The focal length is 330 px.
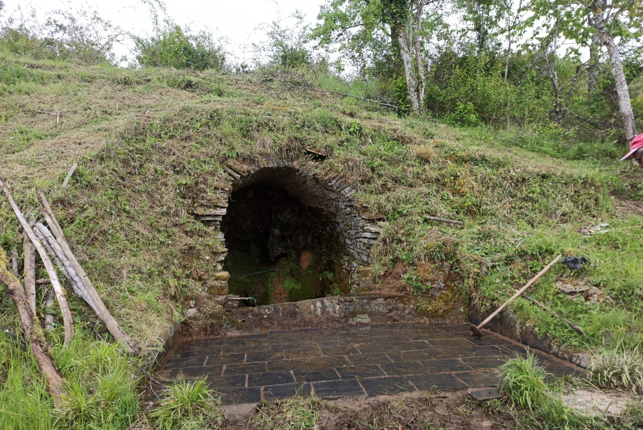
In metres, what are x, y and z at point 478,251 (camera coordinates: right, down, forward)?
(2.32, 0.53, 4.91)

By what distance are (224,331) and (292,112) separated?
483 centimetres

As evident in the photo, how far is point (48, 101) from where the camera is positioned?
7.94m

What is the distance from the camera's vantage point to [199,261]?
4.62m

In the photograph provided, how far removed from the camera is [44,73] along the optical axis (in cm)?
927

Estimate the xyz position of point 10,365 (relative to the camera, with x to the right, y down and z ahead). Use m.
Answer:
(-2.28, 1.10, 2.45)

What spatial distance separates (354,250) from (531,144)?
644 cm

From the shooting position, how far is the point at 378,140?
277 inches

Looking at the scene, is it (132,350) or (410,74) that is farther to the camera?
(410,74)

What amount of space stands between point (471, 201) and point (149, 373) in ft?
18.1

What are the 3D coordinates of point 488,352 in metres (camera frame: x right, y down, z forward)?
(1.80, 1.48, 3.60)

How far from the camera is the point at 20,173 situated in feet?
14.3

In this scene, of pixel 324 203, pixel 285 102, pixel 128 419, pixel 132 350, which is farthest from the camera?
pixel 285 102

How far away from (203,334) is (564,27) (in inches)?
473

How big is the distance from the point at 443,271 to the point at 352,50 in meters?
9.77

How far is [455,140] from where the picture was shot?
8141 mm

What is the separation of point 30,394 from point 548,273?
206 inches

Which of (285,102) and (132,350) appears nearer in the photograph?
(132,350)

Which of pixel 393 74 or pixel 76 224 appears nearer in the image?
pixel 76 224

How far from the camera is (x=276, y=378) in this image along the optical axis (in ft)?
9.77

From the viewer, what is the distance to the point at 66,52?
11.3 metres

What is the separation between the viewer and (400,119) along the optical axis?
9.38 m

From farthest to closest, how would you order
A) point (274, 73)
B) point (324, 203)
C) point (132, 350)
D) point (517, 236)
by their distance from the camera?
point (274, 73) > point (324, 203) > point (517, 236) > point (132, 350)
